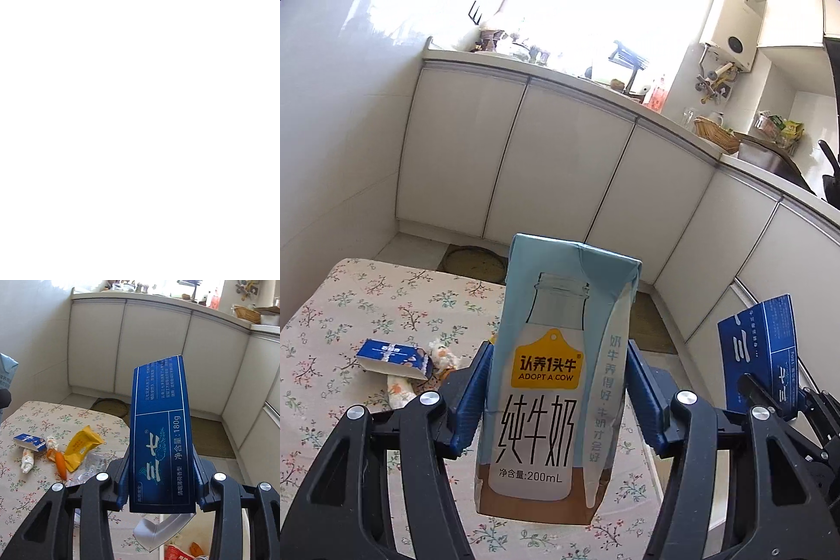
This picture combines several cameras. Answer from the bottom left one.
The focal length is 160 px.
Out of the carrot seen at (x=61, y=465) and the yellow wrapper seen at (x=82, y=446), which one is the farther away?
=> the yellow wrapper
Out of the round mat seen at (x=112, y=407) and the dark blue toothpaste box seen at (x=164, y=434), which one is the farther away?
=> the round mat
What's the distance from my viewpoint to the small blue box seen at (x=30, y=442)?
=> 29.6 cm
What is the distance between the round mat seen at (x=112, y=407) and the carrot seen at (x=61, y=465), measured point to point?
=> 79.2 cm
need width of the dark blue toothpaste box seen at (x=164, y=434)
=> 3.9 cm
